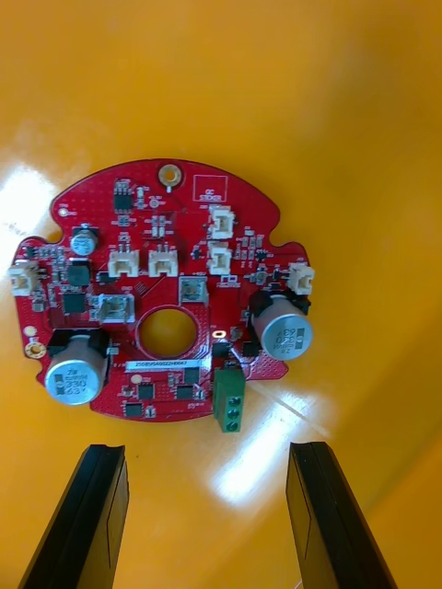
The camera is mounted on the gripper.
is the surface at (x=175, y=571) nearer to camera compared to the surface at (x=110, y=36)
True or false?
false
is the surface at (x=185, y=562) nearer to camera compared to the surface at (x=107, y=355)
True or false?
false
Give me the depth of the surface at (x=165, y=222). In millimeters, please.
Roughly 105 millimetres from the viewpoint.
Between the surface at (x=110, y=36) and the surface at (x=165, y=222), how far is it? In millimeters, please.
I get 57 millimetres.
